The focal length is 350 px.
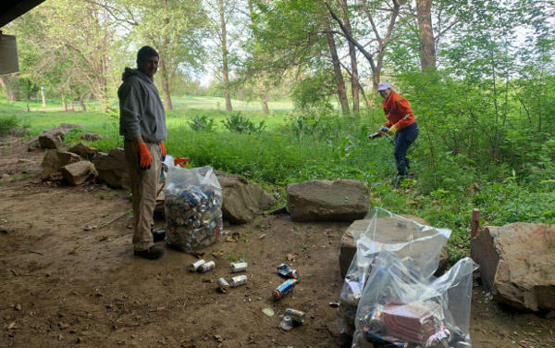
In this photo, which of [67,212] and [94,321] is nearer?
[94,321]

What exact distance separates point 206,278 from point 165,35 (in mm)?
22421

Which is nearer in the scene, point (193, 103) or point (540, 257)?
point (540, 257)

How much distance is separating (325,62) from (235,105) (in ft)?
66.0

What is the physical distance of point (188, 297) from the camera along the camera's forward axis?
311 centimetres

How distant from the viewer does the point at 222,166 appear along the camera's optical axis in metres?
6.62

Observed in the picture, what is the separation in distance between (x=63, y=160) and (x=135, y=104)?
4.52 metres

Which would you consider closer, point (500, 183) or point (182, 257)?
point (182, 257)

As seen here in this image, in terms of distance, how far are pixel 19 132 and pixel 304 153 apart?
11.5 metres

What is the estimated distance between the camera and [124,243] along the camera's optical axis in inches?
162

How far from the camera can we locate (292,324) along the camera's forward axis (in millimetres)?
2738

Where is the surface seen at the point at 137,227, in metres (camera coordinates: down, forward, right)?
(0.55, 3.66, -1.46)

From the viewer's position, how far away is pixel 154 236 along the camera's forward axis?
4.17 m

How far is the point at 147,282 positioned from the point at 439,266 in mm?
2645

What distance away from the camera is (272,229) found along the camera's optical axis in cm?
450

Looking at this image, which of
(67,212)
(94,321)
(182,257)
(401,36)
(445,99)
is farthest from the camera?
(401,36)

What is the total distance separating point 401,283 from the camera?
7.22 ft

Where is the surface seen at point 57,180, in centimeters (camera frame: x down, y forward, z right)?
(13, 662, -414)

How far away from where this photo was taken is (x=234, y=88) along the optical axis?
14945 mm

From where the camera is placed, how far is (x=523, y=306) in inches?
101

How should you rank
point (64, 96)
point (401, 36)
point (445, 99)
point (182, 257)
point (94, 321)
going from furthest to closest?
point (64, 96), point (401, 36), point (445, 99), point (182, 257), point (94, 321)

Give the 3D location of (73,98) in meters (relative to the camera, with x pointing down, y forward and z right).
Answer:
(-6.38, 29.72, -17.26)

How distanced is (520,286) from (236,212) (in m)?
3.10
